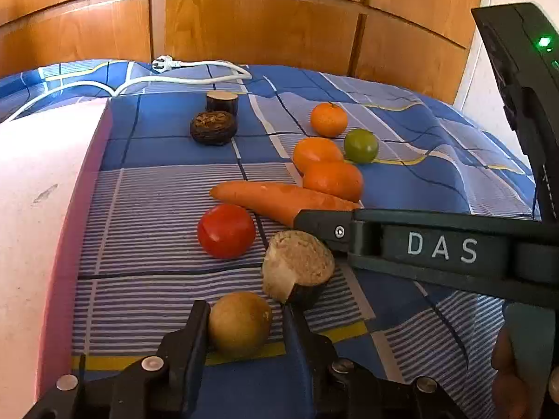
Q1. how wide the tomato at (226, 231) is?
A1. 3.1 cm

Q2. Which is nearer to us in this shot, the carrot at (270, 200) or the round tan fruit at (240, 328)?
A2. the round tan fruit

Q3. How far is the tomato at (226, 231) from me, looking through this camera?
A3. 14.1 cm

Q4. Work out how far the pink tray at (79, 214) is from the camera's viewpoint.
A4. 14.4 cm

